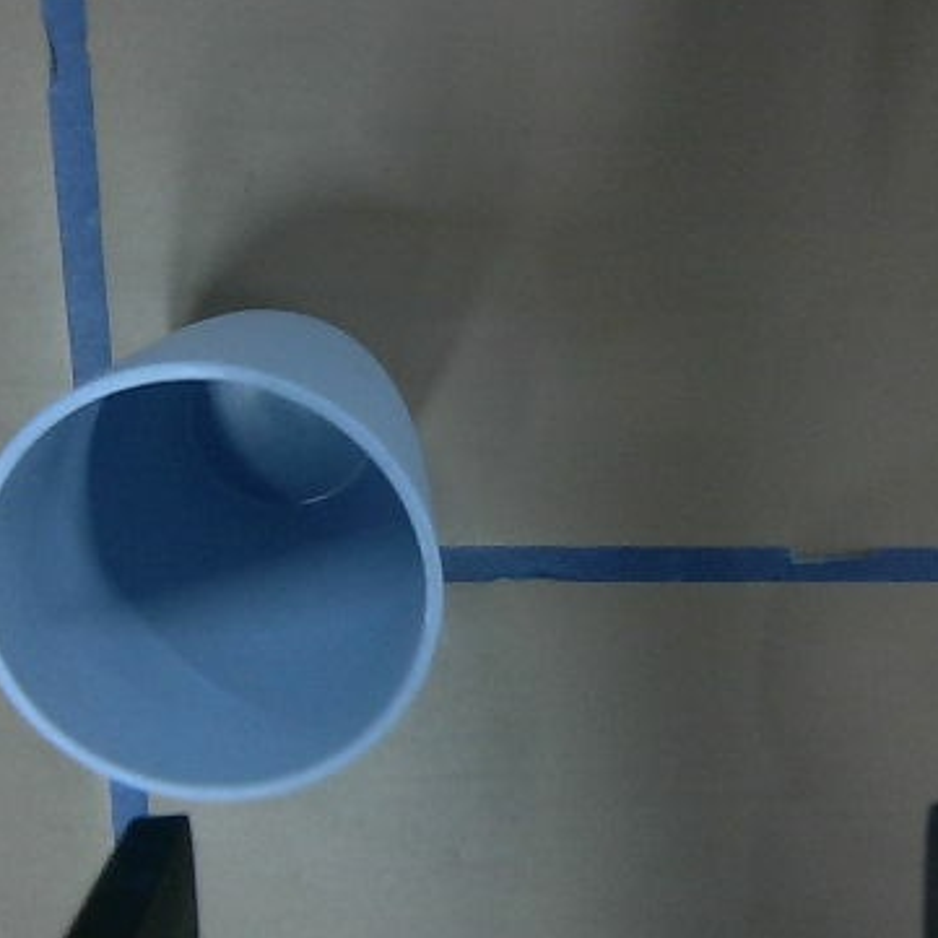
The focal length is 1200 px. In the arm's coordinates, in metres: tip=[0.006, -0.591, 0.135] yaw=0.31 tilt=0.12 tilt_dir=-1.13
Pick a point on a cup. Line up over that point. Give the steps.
Cup: pixel (206, 588)
Spot straight below the gripper: (502, 498)
Gap right in the picture ≈ -0.068 m
Gap up in the picture ≈ -0.009 m
Picture right, in the arm's axes = (cos(yaw), sin(yaw)) = (cos(0.31), sin(0.31)) = (0.952, 0.305)
Picture up, in the arm's axes = (-sin(yaw), cos(yaw)) = (-0.305, 0.952)
Move = gap right × picture right + gap up × picture up = -0.068 × (0.952, 0.305) + (-0.009) × (-0.305, 0.952) = (-0.062, -0.029) m
Goal = tip + move = (0.006, -0.591) + (-0.062, -0.029) = (-0.056, -0.620) m
Length of the move = √((-0.062)² + (-0.029)²) = 0.068 m
Already lined up (within 0.02 m)? 0.068 ≥ 0.02, so no
